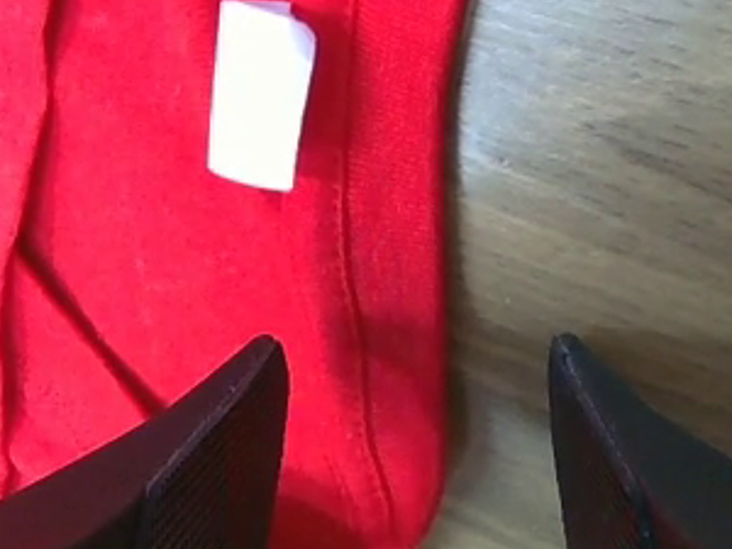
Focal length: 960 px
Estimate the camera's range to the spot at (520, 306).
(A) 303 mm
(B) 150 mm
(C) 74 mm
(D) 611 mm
(B) 150 mm
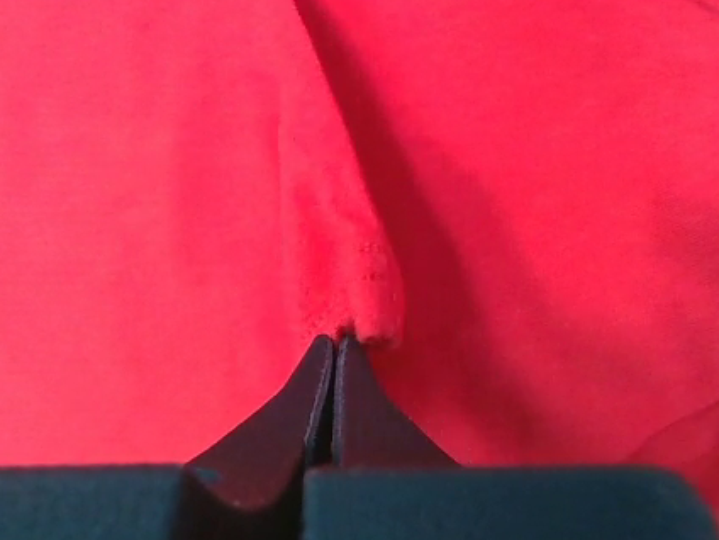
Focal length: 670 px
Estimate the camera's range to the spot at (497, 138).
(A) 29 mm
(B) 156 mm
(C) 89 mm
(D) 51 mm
(B) 156 mm
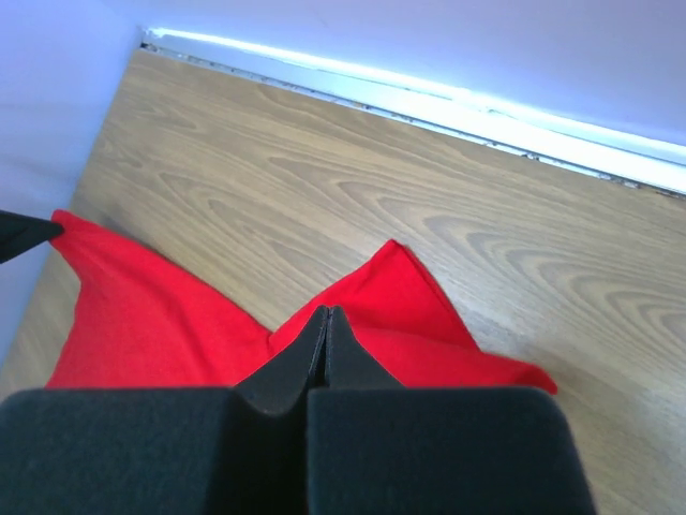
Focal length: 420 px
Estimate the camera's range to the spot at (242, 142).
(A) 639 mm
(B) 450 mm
(B) 450 mm
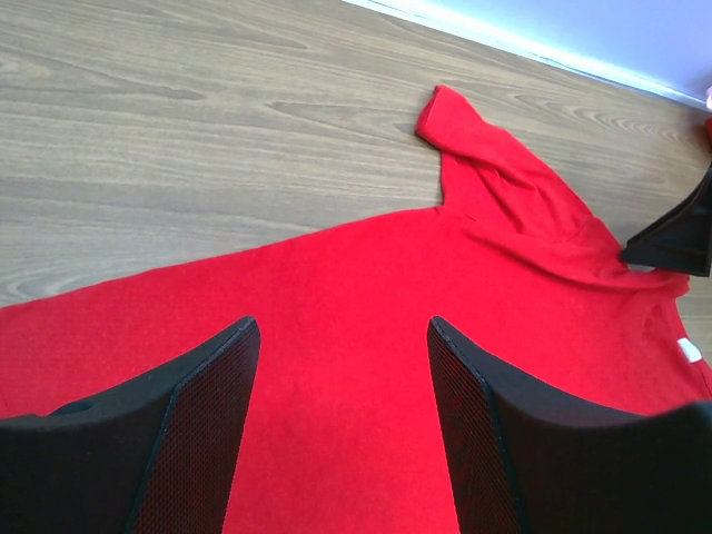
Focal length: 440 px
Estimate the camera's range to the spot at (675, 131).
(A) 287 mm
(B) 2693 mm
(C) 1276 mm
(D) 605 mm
(D) 605 mm
